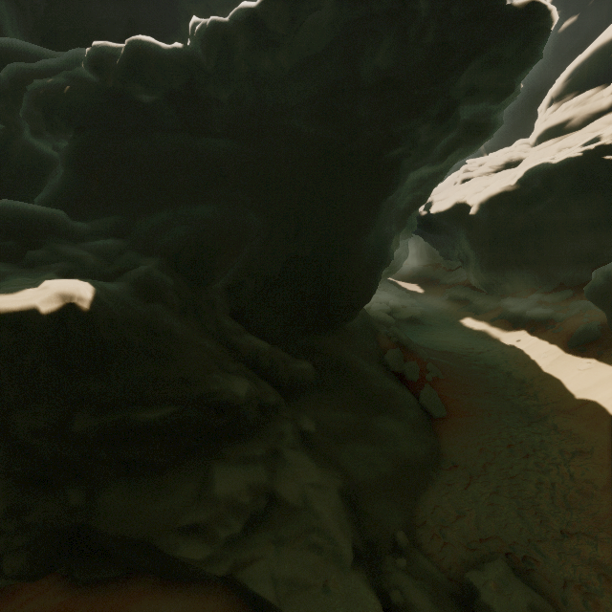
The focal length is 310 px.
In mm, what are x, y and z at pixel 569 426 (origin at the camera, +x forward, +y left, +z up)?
(11805, -10163, -4630)

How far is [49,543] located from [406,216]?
1935cm

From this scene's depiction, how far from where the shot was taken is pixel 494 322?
77.3ft

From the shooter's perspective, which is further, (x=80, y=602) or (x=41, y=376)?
(x=80, y=602)

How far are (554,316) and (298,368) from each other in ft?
61.6

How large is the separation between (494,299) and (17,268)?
3111 centimetres

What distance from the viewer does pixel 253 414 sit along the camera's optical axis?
341 inches

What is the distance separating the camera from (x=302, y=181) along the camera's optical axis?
12805 mm

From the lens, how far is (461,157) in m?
16.2

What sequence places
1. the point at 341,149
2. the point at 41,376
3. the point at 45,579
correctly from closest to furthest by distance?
1. the point at 41,376
2. the point at 45,579
3. the point at 341,149

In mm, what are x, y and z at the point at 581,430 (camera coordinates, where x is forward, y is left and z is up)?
(11438, -10312, -4664)

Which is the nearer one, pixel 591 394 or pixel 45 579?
pixel 45 579

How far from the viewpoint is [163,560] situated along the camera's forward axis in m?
7.05

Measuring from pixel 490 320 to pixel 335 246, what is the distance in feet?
59.1

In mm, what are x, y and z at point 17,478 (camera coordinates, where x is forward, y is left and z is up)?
(6102, 5749, -3442)

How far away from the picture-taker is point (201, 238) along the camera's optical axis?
1054 cm

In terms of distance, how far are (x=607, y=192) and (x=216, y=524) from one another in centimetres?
2492

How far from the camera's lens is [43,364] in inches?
228

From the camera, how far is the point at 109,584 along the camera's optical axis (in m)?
7.68

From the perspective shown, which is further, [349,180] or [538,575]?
[349,180]

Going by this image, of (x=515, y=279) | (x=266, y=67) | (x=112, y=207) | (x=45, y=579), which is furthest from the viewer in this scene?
(x=515, y=279)

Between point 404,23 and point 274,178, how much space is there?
6964 mm

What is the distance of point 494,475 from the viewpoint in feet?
32.3
